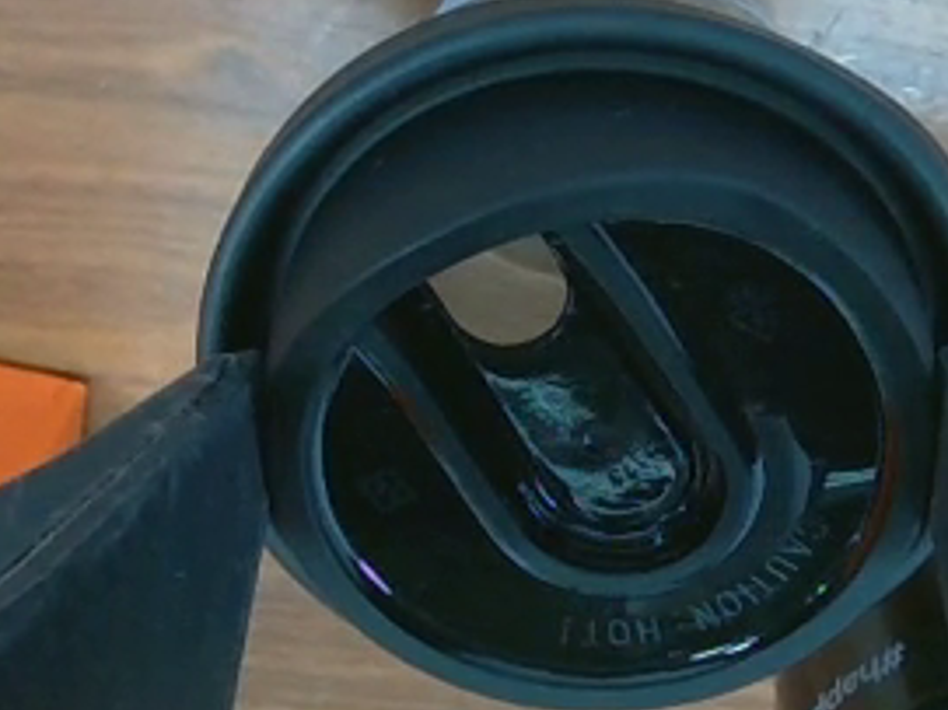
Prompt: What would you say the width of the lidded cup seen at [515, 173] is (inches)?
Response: about 3.3 inches

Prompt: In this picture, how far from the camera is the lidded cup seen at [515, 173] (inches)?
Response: about 5.2 inches

